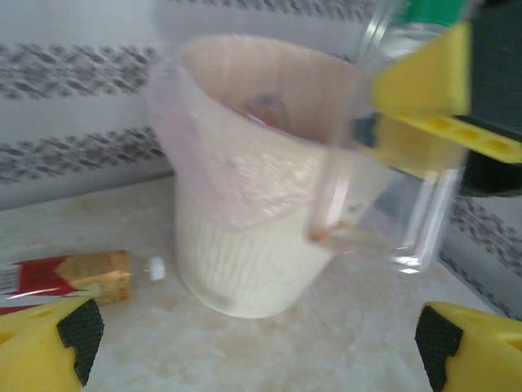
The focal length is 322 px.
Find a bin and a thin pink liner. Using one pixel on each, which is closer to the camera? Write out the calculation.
Bin: pixel (245, 245), depth ≈ 32.8 cm
Thin pink liner: pixel (187, 131), depth ≈ 24.8 cm
Comparison: 24.8 < 32.8
Answer: thin pink liner
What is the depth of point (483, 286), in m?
0.645
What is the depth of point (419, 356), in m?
0.464
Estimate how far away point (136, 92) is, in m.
0.500
